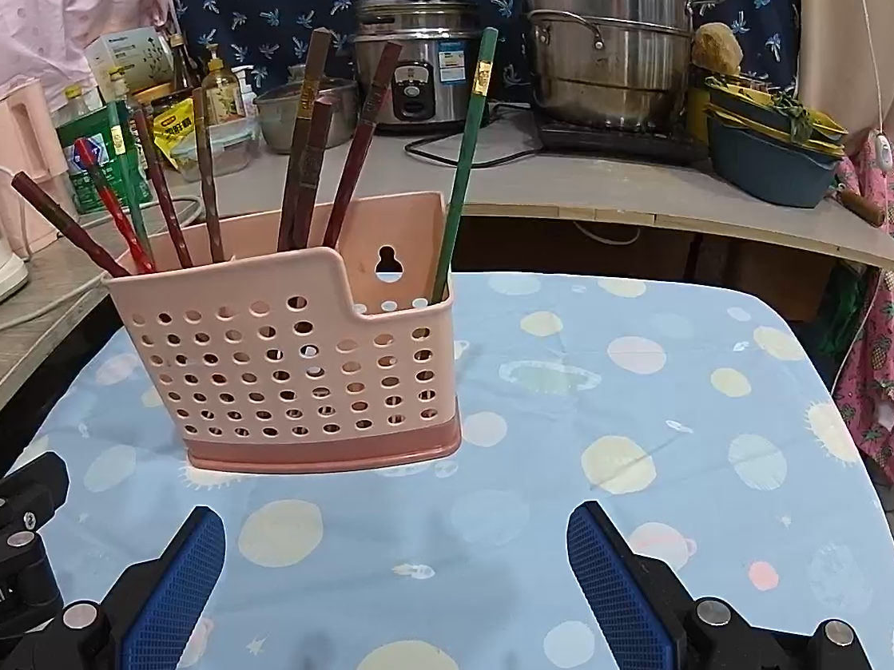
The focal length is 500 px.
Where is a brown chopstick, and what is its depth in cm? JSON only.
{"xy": [320, 38], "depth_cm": 15.4}
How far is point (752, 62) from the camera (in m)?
0.64
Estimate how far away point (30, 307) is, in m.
0.42
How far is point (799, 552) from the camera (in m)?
0.20
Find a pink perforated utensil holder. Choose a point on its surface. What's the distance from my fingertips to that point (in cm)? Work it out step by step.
Where the fingertips would meet: at (401, 518), depth ≈ 12.9 cm
Pink perforated utensil holder: at (311, 359), depth ≈ 25.3 cm
Ahead = object depth - fingertip depth = 25.3 - 12.9 = 12.4 cm
Right of the fingertips ≈ -4.5 cm
Down from the fingertips ≈ -4.8 cm
Straight-line distance = √(ahead² + right² + down²) = √(12.4² + (-4.5)² + (-4.8)²) = 14.0 cm
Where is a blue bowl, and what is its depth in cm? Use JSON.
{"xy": [782, 176], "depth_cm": 48.2}
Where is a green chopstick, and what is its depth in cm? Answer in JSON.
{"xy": [489, 34], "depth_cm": 20.4}
